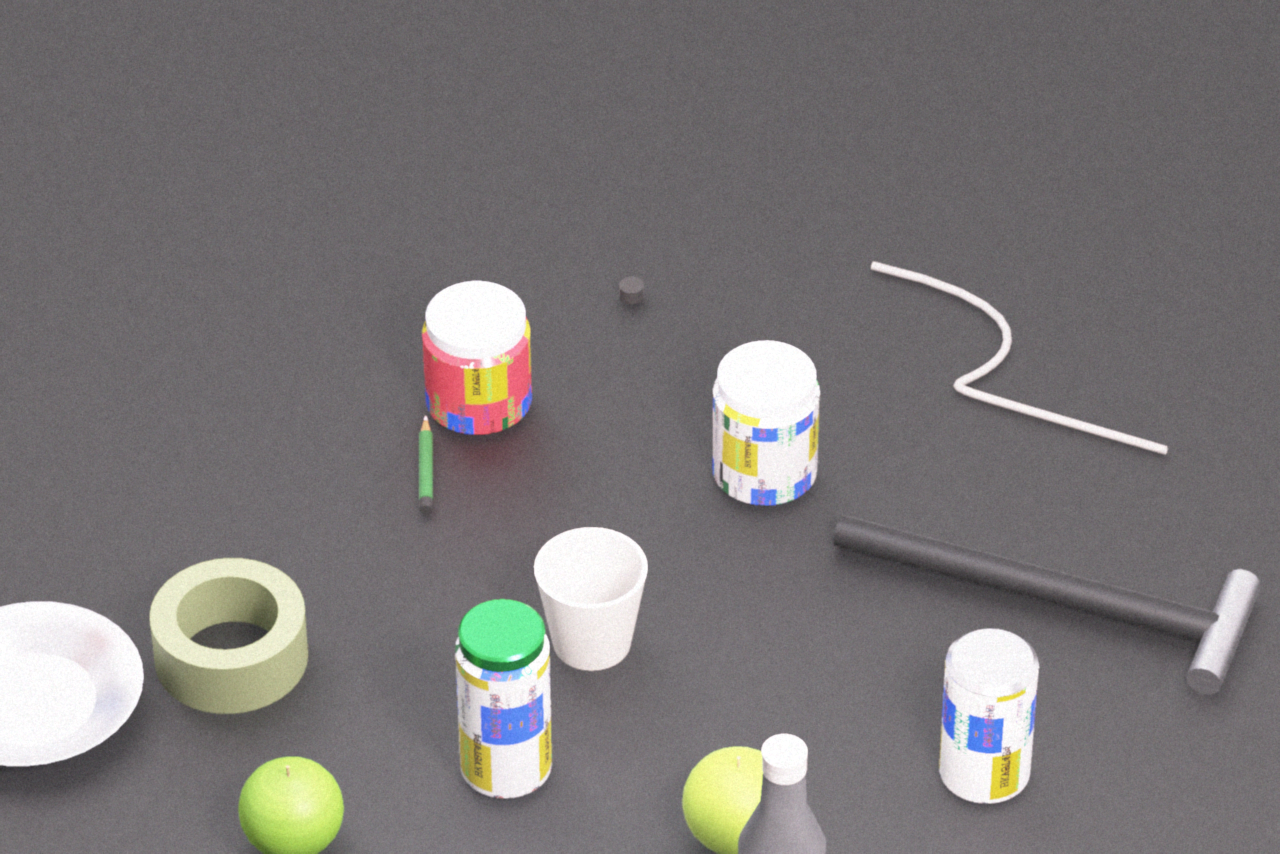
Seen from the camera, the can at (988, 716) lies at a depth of 3.35 metres.
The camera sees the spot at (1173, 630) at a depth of 3.53 metres.
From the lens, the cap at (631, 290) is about 3.81 metres away.
